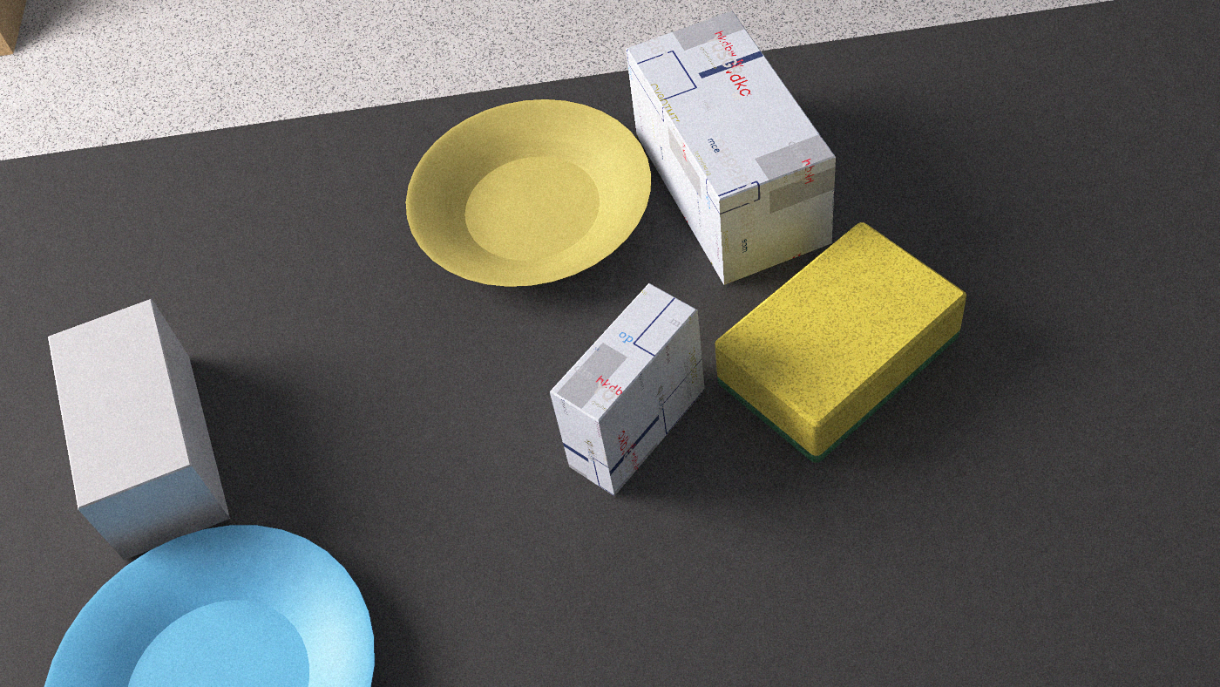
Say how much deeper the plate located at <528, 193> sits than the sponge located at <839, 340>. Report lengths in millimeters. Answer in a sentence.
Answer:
The plate located at <528, 193> is 127 mm farther back.
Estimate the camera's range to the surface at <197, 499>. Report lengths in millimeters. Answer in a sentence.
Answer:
I'd say 680 mm.
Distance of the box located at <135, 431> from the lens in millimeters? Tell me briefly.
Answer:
About 673 mm from the camera.
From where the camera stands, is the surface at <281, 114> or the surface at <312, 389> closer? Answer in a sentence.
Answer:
The surface at <312, 389> is in front.
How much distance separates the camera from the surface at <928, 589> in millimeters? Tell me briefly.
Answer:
Close to 641 mm.
